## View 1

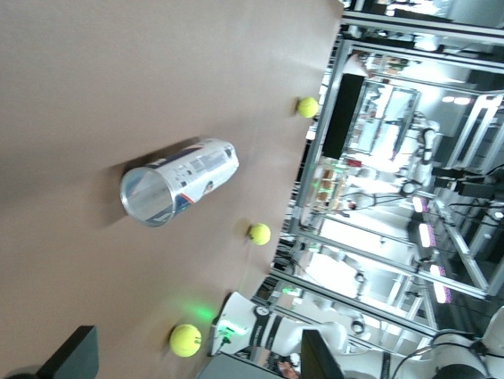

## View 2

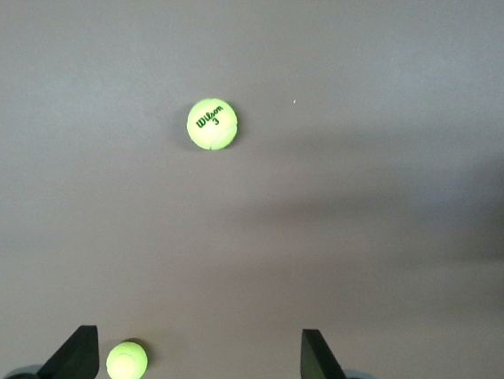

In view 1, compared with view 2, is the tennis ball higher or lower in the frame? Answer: Lower.
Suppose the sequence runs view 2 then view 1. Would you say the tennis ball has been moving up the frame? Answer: No.
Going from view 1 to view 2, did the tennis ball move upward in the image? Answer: Yes.
